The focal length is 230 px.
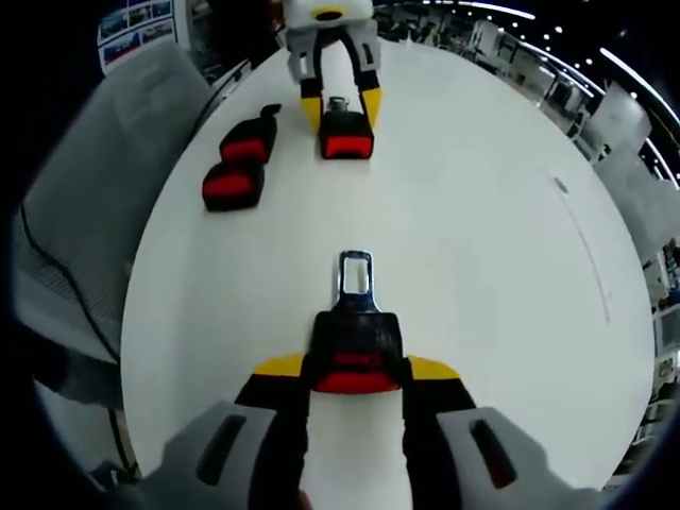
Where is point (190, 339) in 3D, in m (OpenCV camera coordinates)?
(-0.110, 0.056, 0.123)

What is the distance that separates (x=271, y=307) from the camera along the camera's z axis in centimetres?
14.0

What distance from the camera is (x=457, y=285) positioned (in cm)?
15.5

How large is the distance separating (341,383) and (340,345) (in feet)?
0.065

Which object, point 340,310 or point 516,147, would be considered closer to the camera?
point 340,310

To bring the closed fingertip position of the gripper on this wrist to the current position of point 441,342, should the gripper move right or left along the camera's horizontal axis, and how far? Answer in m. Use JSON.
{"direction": "right", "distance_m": 0.060}

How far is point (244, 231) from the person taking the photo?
6.48 inches

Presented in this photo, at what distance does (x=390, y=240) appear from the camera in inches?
6.64

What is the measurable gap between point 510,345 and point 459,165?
0.659 feet

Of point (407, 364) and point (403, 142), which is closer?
point (407, 364)

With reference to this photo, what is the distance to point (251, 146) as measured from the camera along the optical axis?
174mm

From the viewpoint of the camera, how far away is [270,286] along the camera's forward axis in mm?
146

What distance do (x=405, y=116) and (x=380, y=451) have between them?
0.374 metres

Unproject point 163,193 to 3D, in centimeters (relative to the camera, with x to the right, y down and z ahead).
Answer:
(-20.6, -7.4, 18.1)

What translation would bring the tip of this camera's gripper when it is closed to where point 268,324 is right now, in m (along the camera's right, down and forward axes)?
(-0.055, -0.020, 0.009)

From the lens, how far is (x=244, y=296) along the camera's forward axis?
141 mm

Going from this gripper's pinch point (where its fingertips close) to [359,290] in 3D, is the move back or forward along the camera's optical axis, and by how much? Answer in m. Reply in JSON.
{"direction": "forward", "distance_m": 0.023}

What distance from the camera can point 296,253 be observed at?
0.520ft

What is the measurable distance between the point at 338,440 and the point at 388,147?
0.269 metres

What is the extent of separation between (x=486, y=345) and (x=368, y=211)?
0.141 m

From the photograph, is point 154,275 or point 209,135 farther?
point 209,135

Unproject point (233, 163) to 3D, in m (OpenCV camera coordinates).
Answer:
(-0.098, -0.084, 0.164)

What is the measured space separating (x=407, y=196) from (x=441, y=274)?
3.06 inches

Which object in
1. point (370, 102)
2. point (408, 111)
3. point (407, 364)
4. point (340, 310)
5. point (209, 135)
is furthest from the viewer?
point (408, 111)

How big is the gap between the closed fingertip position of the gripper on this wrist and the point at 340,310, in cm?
3.3

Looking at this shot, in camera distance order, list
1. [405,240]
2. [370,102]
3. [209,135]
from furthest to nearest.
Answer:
[209,135] → [370,102] → [405,240]

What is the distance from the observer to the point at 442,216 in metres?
0.184
